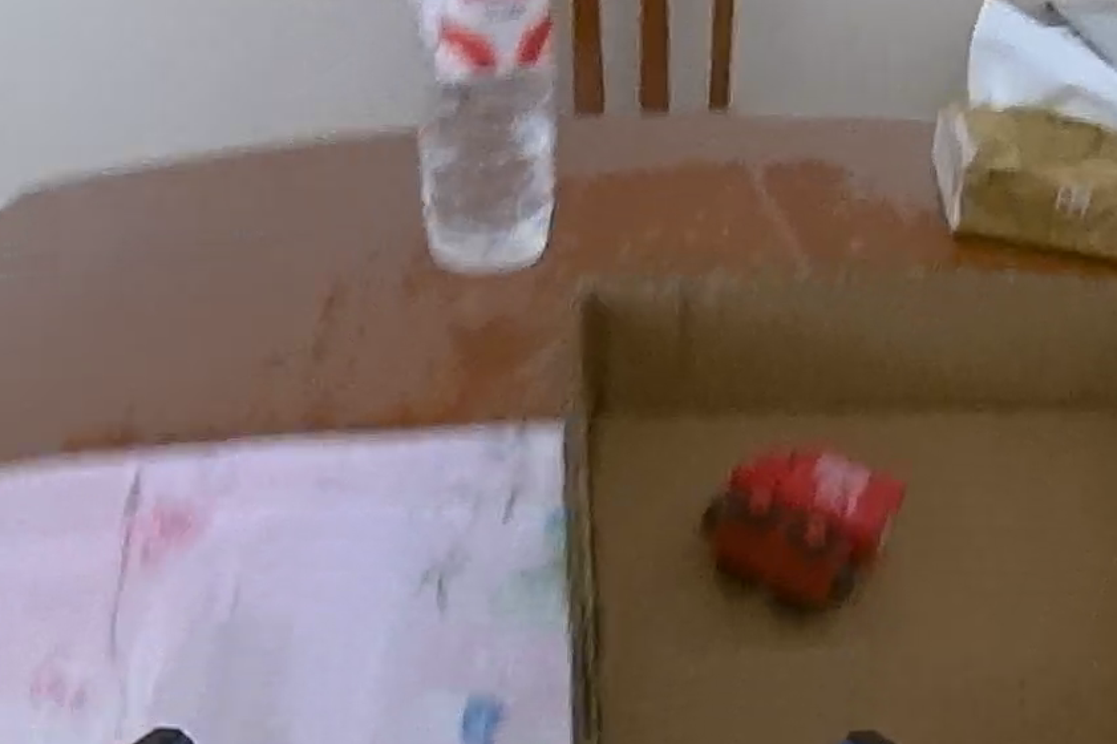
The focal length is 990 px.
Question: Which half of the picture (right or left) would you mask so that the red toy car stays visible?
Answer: left

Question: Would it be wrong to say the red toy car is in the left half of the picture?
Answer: yes

